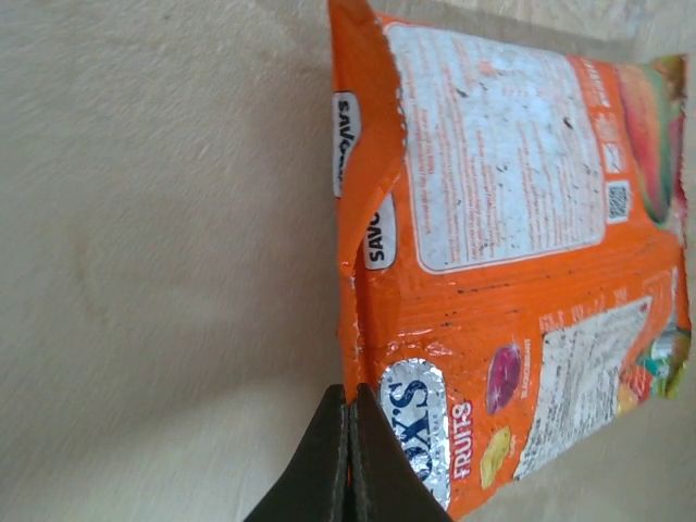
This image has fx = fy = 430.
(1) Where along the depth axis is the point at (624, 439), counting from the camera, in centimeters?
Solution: roughly 17.9 cm
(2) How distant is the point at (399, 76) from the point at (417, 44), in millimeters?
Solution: roughly 13 mm
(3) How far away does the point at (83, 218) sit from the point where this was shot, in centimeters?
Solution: roughly 8.7 cm
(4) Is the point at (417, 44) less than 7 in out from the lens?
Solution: yes
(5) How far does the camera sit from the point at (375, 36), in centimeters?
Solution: roughly 9.2 cm
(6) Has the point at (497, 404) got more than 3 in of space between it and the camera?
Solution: yes
